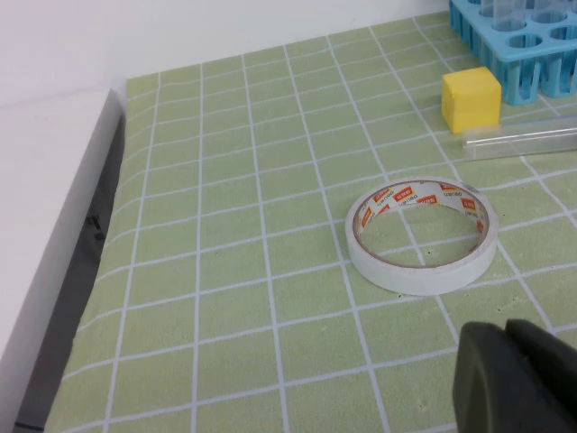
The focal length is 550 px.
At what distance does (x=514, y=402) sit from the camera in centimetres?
8.3

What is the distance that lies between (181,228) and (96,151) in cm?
21.1

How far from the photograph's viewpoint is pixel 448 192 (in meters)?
0.405

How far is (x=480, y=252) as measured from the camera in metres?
0.347

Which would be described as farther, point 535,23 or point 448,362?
point 535,23

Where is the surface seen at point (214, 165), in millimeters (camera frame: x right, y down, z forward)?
(-72, -56, 518)

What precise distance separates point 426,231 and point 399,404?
14.3cm

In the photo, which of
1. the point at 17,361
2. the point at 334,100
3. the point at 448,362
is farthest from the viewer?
the point at 334,100

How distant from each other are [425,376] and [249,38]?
513 mm

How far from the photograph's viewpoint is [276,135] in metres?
0.542

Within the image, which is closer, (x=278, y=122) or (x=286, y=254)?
(x=286, y=254)

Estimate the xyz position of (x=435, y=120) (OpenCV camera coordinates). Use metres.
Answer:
(0.135, -0.098, 0.514)

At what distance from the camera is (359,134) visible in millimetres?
518

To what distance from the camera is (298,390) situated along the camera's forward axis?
1.024 feet

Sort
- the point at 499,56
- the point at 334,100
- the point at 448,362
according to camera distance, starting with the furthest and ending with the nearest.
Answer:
the point at 334,100 → the point at 499,56 → the point at 448,362

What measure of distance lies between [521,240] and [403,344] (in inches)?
4.72

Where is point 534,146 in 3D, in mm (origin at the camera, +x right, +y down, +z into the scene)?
(201, -65, 456)

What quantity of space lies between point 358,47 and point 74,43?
0.346 meters

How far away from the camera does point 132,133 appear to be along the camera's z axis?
59.6 cm

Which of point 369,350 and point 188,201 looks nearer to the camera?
point 369,350

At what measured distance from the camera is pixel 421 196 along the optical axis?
418 mm

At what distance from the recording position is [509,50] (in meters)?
0.466

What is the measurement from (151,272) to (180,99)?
0.975 feet
